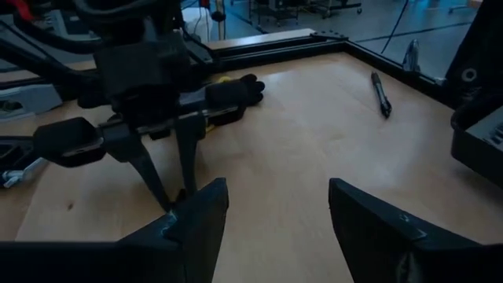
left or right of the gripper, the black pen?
right
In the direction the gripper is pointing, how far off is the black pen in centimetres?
25.1
